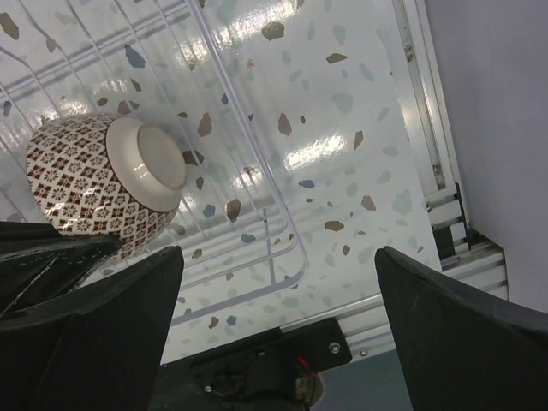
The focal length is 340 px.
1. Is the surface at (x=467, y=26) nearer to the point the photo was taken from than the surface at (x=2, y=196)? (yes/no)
yes
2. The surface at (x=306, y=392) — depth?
445 millimeters
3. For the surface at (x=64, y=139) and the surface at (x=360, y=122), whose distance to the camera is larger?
the surface at (x=360, y=122)
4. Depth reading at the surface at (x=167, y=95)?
306 millimeters
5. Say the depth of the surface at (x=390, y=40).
305 millimeters
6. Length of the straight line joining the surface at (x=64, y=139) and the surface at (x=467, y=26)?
314 millimeters
